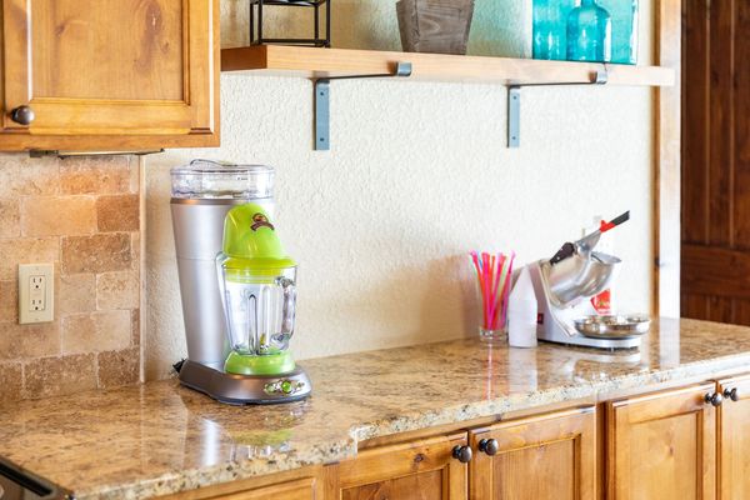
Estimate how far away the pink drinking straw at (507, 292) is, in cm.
300.6
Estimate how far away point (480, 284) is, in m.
3.00
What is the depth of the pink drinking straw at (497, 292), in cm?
299.2
